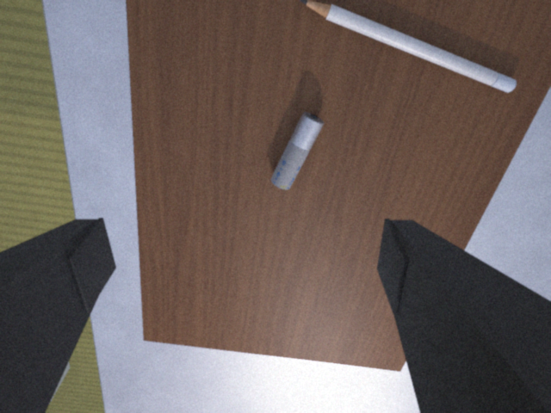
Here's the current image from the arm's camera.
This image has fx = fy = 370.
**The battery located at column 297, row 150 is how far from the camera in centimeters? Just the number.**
23.0

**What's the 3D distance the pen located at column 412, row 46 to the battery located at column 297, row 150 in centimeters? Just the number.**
8.6

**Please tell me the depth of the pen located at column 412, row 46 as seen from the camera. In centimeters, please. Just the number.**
20.4

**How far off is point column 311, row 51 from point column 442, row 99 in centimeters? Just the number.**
8.6

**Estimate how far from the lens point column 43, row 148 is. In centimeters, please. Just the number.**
106.1

